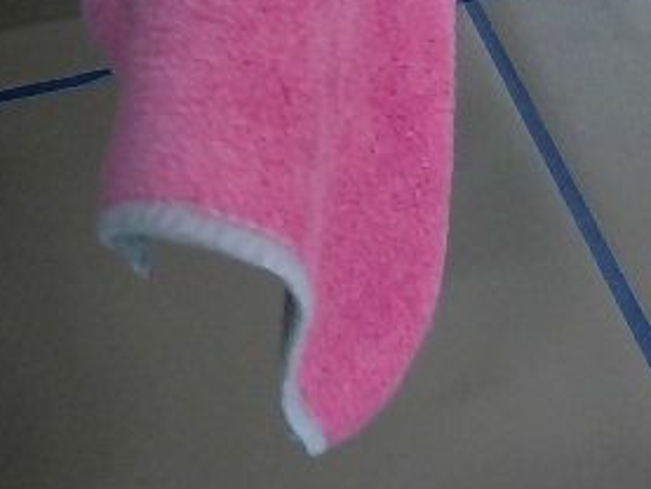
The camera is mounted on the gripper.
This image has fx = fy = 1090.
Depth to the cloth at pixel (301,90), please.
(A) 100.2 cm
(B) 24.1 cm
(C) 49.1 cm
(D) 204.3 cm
(B) 24.1 cm

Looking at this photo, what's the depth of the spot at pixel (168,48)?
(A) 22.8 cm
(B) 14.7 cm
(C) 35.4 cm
(A) 22.8 cm

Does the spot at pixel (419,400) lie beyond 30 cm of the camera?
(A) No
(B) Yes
(B) Yes

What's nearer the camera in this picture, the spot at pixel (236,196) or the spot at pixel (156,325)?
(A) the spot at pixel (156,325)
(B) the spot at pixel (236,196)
(B) the spot at pixel (236,196)

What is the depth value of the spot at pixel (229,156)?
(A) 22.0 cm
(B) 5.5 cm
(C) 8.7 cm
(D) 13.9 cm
(A) 22.0 cm

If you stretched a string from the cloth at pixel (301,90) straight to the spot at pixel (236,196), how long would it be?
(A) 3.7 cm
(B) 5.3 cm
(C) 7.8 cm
(A) 3.7 cm

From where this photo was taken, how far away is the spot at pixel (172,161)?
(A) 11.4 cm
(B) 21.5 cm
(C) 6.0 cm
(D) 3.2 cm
(B) 21.5 cm

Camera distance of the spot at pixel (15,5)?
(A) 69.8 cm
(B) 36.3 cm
(A) 69.8 cm

